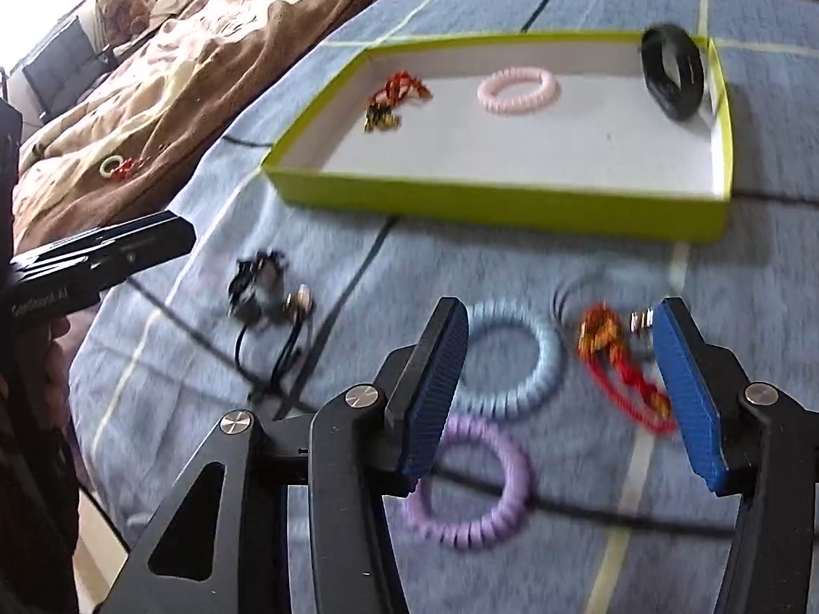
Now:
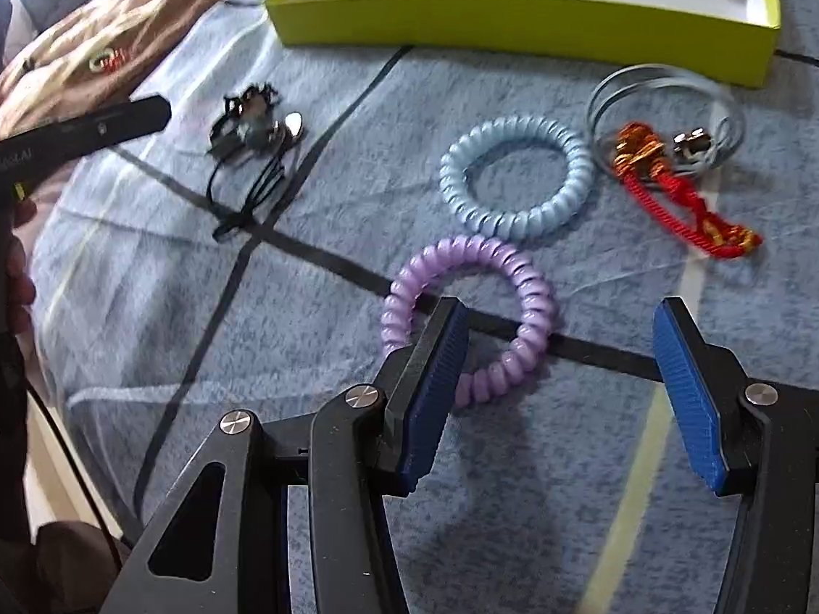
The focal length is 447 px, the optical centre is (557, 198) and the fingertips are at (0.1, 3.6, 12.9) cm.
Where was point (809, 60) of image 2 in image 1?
[771, 198]
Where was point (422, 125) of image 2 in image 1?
[415, 307]
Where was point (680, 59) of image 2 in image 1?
[639, 229]
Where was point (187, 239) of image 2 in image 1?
[225, 398]
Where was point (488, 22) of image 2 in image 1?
[464, 204]
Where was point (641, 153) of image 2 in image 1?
[599, 339]
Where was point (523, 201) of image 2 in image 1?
[503, 381]
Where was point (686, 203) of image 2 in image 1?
[636, 386]
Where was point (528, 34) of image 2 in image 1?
[501, 214]
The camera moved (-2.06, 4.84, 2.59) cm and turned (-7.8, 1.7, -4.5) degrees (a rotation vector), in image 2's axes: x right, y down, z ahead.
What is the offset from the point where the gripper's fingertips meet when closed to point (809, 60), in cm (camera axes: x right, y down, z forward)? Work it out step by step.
Same point in image 1: (771, 198)
Lens distortion: too large to triangulate
Depth: about 19.2 cm
Right of the camera: about 12.8 cm
Down from the camera: about -6.9 cm
Offset = (right, down, depth) - fingertips = (12.8, -6.9, 19.2) - (0.1, 3.6, 12.9) = (12.7, -10.5, 6.3) cm
Between the fingers? no
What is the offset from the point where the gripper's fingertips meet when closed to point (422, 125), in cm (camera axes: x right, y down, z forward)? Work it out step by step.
Same point in image 1: (415, 307)
Lens distortion: too large to triangulate
Depth: about 17.7 cm
Right of the camera: about -5.5 cm
Down from the camera: about -3.0 cm
Offset = (right, down, depth) - fingertips = (-5.5, -3.0, 17.7) - (0.1, 3.6, 12.9) = (-5.6, -6.6, 4.8) cm
Between the fingers? no
